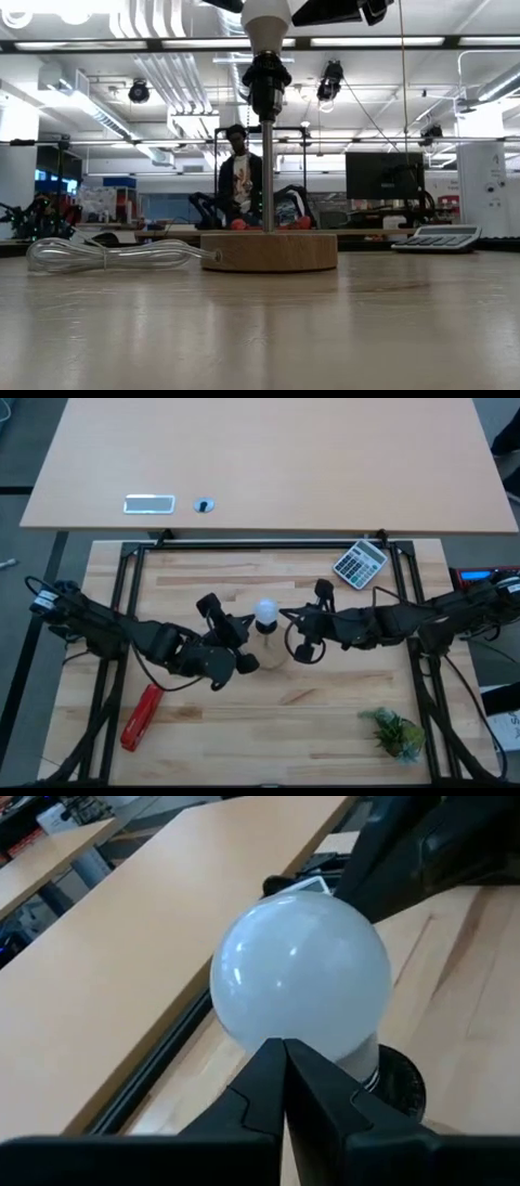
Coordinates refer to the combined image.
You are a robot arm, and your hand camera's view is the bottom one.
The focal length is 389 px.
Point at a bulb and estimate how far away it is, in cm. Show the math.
Location: (300, 977)
Endpoints: (217, 950), (389, 1000)
Size in pixels = √((389 − 217)² + (1000 − 950)²) = 179 px
Actual size ≈ 5.9 cm
Depth = focal length × actual size ÷ size in pixels = 389 × 5.9 ÷ 179 = 12.8 cm
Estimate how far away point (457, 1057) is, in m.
0.380
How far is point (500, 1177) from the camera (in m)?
0.035
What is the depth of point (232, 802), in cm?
131.3
